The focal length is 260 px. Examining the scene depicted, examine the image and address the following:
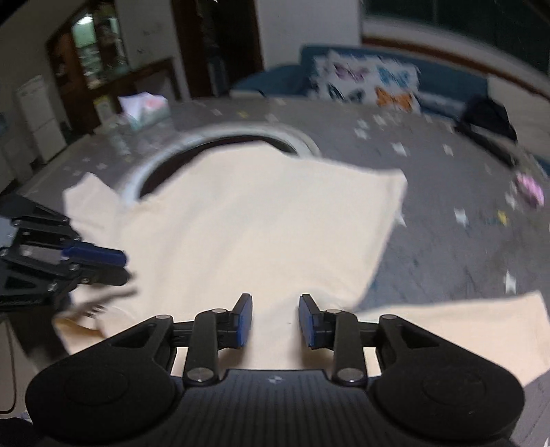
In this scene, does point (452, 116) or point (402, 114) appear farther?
point (452, 116)

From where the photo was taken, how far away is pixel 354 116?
441 mm

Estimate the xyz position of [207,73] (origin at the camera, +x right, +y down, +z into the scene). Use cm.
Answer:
(-72.6, -177.3, 227.7)

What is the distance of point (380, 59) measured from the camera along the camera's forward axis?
1.193m

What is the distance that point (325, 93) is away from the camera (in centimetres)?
129.1

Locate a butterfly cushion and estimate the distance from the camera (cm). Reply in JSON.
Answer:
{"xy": [366, 83], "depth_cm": 120.2}

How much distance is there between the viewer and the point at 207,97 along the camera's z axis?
240.7cm

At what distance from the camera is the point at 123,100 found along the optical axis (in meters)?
0.482

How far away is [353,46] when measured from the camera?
4.604ft

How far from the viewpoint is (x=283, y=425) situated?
0.040m

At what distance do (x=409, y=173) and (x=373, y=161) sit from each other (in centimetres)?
5.3

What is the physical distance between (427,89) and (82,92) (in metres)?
4.531

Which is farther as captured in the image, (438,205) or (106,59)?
(106,59)

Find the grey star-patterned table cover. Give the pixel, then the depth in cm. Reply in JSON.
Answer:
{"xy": [447, 241], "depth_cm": 21.6}

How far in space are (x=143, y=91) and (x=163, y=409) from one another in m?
3.214

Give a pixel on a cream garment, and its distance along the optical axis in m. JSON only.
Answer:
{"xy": [258, 224], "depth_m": 0.255}

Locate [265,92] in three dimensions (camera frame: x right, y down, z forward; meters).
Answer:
(-0.049, -0.776, 1.204)

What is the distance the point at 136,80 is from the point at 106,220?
7.351ft

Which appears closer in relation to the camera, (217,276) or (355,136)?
(217,276)

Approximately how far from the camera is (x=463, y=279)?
0.185 metres

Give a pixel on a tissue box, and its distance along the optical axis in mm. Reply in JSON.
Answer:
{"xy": [147, 106], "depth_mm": 526}
